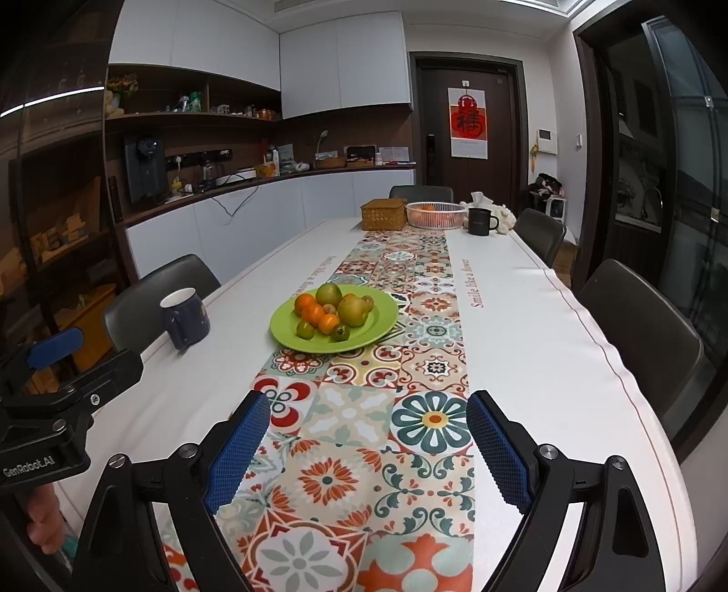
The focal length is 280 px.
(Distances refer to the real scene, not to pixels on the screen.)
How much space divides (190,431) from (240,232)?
1353mm

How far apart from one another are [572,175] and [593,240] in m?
0.534

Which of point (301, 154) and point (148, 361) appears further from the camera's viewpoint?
point (301, 154)

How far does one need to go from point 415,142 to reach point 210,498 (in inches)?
95.42

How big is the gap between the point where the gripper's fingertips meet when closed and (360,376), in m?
0.240

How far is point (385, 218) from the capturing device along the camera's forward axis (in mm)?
1022

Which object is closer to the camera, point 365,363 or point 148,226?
point 365,363

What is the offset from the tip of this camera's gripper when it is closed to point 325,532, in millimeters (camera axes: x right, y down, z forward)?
(-38, 152, 58)

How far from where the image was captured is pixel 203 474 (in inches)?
2.46

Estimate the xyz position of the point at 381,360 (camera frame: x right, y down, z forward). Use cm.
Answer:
(1.8, 6.5, 39.1)

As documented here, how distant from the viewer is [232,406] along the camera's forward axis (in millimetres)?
322

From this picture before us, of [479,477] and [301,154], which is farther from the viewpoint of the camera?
[301,154]

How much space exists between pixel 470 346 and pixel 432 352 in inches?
2.44

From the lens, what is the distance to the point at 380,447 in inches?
10.54

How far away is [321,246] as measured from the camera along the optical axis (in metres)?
0.917

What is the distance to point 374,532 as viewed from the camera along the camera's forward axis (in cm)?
18.7

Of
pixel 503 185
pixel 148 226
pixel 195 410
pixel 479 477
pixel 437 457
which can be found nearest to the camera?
pixel 479 477

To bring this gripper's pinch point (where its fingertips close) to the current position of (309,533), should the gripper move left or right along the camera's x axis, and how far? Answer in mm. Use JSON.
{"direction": "left", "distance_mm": 52}

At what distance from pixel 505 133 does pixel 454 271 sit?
7.079 ft

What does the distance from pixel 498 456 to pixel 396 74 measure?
224.8 centimetres

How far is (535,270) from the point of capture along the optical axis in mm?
656

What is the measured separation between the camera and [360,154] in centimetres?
203.1

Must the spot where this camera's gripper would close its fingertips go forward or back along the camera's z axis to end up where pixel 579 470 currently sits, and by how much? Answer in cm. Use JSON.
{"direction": "back", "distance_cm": 7.0}

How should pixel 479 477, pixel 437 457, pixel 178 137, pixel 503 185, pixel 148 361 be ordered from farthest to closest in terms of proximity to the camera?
pixel 503 185
pixel 178 137
pixel 148 361
pixel 437 457
pixel 479 477

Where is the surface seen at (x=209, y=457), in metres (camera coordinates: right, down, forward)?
(-0.049, 0.044, 0.068)

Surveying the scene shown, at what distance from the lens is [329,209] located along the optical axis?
6.921ft

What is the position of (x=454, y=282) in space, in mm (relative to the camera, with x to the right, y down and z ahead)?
(193, -71, 605)
